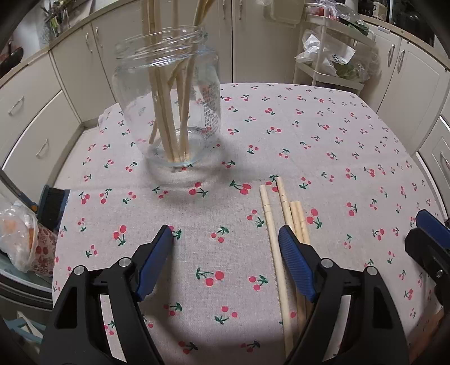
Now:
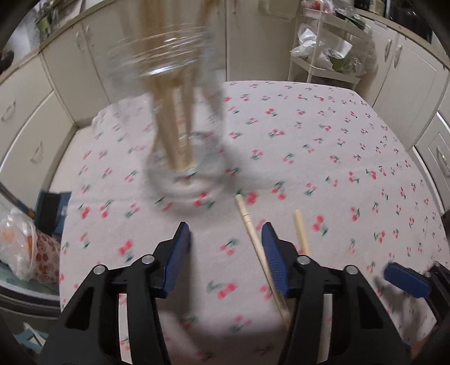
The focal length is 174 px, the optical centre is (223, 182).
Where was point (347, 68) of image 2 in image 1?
[351, 74]
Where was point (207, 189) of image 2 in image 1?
[202, 179]
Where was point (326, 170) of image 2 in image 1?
[322, 166]
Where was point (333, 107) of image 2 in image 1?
[332, 108]
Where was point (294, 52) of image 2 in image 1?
[298, 58]
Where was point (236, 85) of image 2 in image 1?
[238, 86]
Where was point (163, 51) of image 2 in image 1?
[163, 46]
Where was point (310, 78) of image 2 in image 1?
[315, 84]
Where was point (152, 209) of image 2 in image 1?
[148, 197]
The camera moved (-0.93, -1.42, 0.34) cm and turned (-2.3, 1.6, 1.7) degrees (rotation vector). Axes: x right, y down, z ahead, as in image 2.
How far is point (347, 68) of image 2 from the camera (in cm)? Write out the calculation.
Same point in image 1: (351, 74)
Lens distortion: too large to triangulate
Estimated depth ≈ 52.7 cm
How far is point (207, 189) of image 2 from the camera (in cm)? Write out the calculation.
Same point in image 1: (202, 179)
Lens distortion: small
Corrected for the turn = (202, 179) rotated by (2.3, -1.6, -1.7) degrees = (197, 173)
Parallax in y = 173 − 189 = -16 px
Pixels from centre = 173 − 182 = -9 px
Depth = (focal length × move down − pixels from centre × move ahead) / parallax = (174 × (-1.42) − (-9) × 0.34) / (-16) = (-247.08 − (-3.06)) / (-16) = -244.02 / (-16) = 15.3 cm
